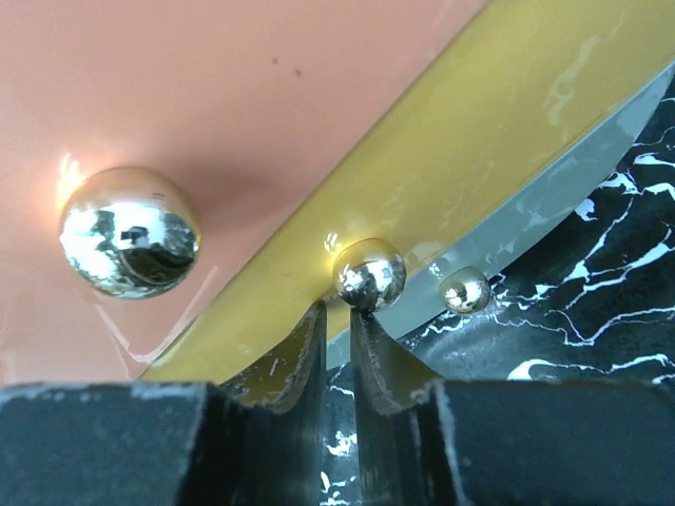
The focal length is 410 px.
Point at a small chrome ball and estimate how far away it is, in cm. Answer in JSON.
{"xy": [369, 274], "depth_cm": 12.2}
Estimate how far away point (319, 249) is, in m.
0.118
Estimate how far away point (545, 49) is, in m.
0.089
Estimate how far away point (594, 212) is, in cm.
21.1
